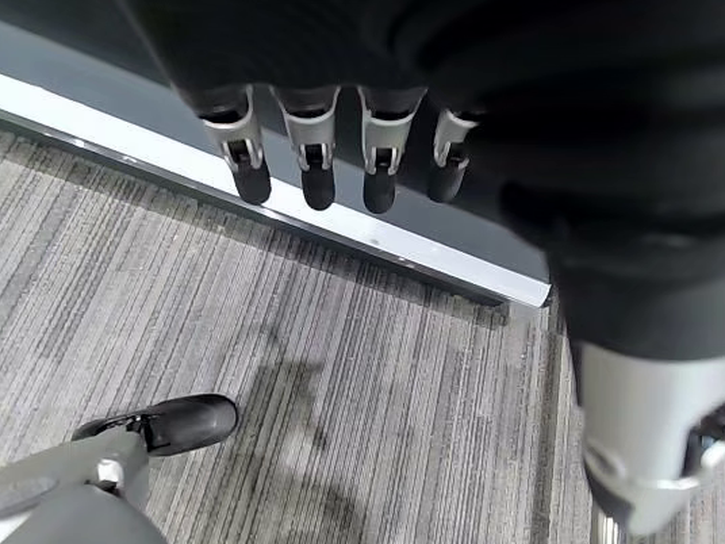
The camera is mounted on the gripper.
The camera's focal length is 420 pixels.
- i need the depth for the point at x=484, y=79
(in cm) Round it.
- I'd say 6 cm.
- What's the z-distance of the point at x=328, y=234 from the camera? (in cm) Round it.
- Roughly 54 cm from the viewpoint.
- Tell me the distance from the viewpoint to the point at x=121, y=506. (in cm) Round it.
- Close to 24 cm.
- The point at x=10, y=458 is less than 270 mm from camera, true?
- No
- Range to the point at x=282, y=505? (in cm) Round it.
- Somewhere near 55 cm.
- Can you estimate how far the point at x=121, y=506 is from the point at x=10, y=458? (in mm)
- approx 376 mm
